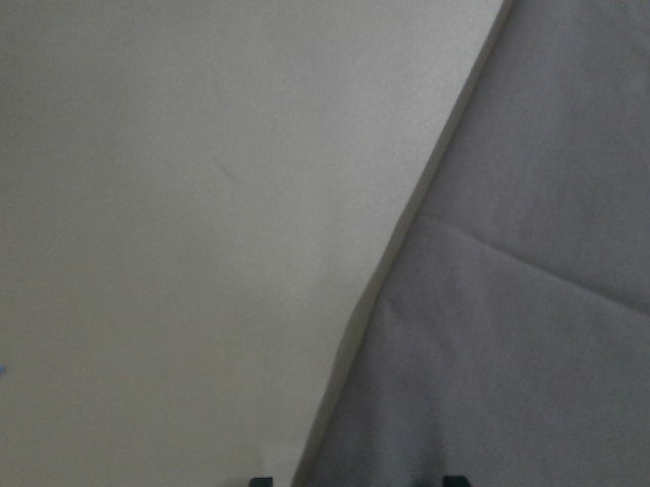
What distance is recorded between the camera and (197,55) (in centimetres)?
16.0

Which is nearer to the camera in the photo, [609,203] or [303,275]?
[303,275]

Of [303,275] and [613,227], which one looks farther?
[613,227]

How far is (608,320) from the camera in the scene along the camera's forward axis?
0.191 m

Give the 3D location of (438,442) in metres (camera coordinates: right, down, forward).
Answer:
(0.040, 0.070, 0.168)

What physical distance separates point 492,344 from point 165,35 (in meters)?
0.160

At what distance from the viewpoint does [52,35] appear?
150 millimetres

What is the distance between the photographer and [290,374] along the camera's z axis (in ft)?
0.525

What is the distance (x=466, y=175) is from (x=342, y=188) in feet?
0.163

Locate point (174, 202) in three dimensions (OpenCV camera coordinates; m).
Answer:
(-0.050, -0.014, 0.155)

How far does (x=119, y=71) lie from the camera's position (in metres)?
0.154

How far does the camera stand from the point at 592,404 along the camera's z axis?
0.183m

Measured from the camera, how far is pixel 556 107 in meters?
0.192

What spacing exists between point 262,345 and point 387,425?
5.3 centimetres

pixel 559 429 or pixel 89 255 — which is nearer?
pixel 89 255

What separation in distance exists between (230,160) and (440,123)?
3.16 inches

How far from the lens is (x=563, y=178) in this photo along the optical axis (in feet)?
0.625

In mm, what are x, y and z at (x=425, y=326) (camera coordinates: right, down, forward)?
(36, 29, 172)

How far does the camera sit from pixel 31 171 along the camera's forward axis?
5.76 inches

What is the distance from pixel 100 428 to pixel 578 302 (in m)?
0.179

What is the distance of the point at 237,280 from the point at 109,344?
4.4 centimetres
